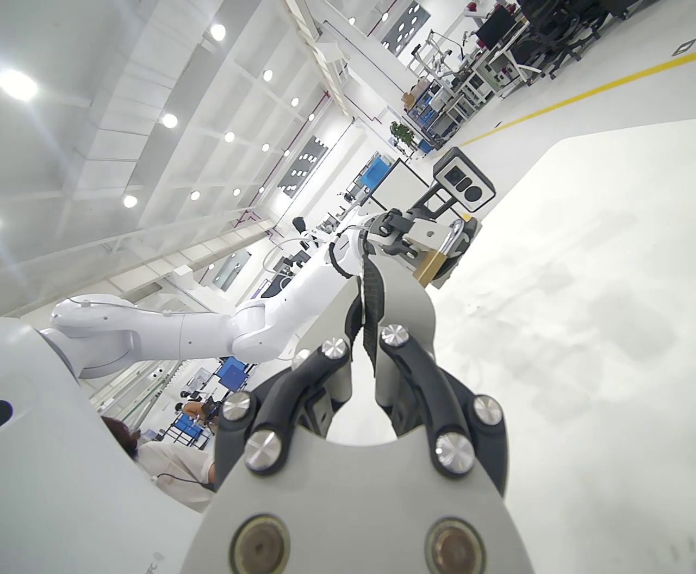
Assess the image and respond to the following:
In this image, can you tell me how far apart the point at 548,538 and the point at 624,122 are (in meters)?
2.340

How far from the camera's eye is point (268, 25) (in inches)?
144.98

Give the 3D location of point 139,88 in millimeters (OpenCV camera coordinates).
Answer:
(-2453, -2137, 2800)

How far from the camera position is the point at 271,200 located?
618.2 centimetres

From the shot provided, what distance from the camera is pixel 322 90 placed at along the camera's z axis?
569.9 cm

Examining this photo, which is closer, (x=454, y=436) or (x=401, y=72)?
(x=454, y=436)

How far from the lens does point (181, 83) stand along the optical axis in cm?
316.9

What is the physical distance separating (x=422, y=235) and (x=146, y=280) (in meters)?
5.602

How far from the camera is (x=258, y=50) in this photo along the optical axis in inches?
150.95

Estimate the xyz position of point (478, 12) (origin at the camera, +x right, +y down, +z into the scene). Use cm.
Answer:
(204.4, -413.9, 386.0)

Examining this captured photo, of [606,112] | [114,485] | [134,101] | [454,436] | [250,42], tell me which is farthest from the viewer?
[250,42]

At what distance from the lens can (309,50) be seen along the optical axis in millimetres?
4587

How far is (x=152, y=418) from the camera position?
430.1 cm

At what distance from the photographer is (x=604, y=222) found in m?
0.298

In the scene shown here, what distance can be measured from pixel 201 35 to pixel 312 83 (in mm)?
2909

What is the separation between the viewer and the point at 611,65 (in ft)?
6.744

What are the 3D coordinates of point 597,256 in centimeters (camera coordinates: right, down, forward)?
(27.7, -1.7, 27.8)

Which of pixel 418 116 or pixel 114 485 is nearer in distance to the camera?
pixel 114 485

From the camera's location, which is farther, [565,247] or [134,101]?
[134,101]

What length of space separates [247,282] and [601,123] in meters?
5.882

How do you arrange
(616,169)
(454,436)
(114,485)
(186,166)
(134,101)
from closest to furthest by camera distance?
(454,436), (114,485), (616,169), (134,101), (186,166)

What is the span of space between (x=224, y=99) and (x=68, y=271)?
3.433m

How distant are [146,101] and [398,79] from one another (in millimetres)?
4133
